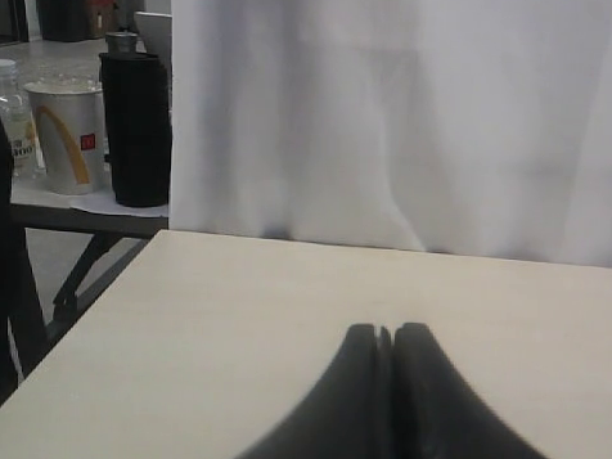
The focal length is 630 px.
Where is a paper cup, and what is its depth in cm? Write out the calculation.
Position in the image: (68, 109)
Endpoints: (62, 82), (73, 195)
Size in pixels = √((73 - 62)² + (195 - 82)²) = 114 px
Real size ≈ 13.9 cm
Distance = focal length · real size / size in pixels = 630 · 13.9 / 114 = 76.8 cm
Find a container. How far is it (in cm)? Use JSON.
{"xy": [19, 126], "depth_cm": 83.4}
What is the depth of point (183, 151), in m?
0.667
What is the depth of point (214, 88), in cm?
63.7
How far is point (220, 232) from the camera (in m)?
0.709
